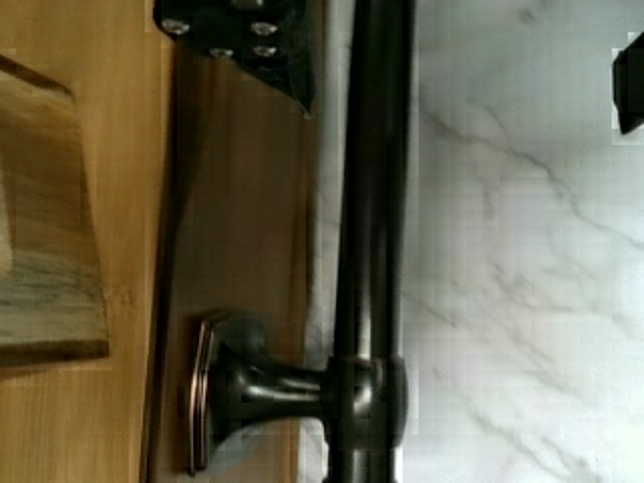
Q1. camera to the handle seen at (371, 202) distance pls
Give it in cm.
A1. It's roughly 19.7 centimetres from the lens.

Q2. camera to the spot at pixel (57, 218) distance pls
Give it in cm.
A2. It's roughly 16.4 centimetres from the lens.

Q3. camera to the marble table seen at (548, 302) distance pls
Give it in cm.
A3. It's roughly 25.7 centimetres from the lens.

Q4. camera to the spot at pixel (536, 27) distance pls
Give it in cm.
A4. It's roughly 26.7 centimetres from the lens.

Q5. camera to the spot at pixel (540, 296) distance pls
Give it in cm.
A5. It's roughly 25.8 centimetres from the lens.

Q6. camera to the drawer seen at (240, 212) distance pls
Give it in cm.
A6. It's roughly 22.2 centimetres from the lens.

